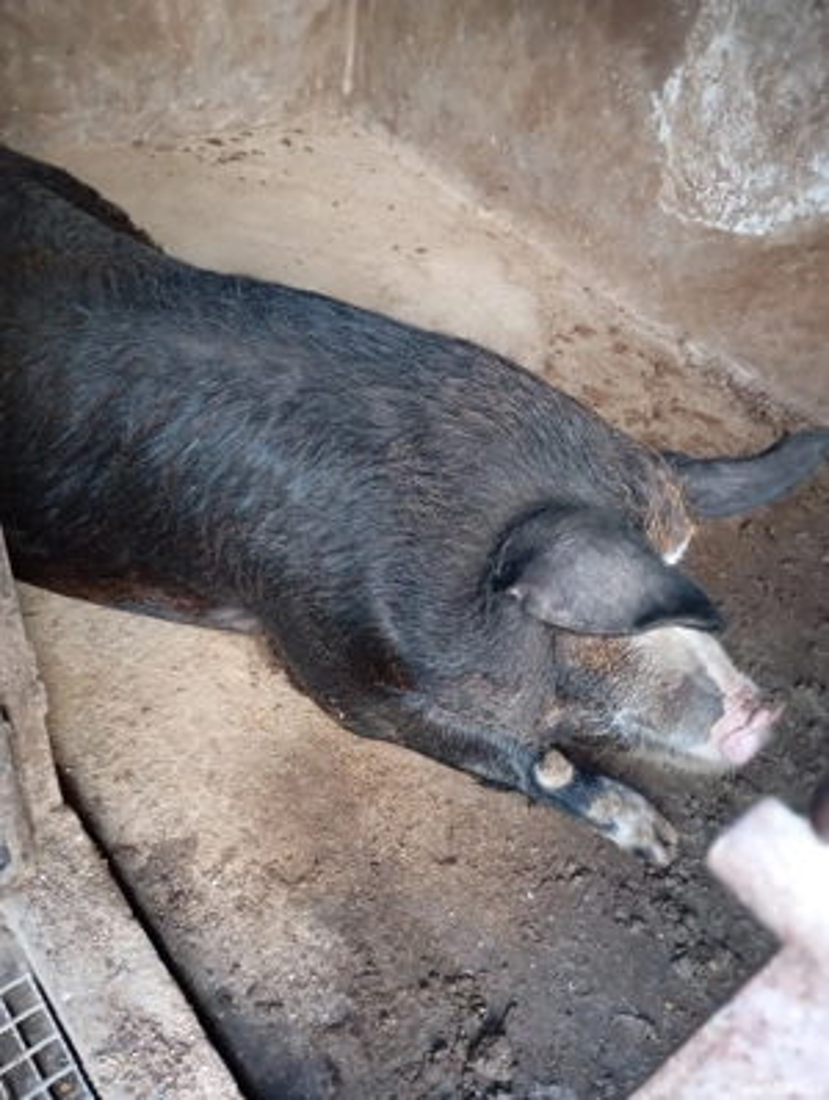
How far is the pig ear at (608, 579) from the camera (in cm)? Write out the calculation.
Opposite edges: (497, 590), (702, 591)
Physical span ≈ 25.3 cm
Span in pixels = sqrt((702 - 497)^2 + (591 - 590)^2) = 205 px
Focal length ≈ 890 px
Depth = focal length * physical span / span in pixels = 890 * 25.3 / 205 = 109.8 cm
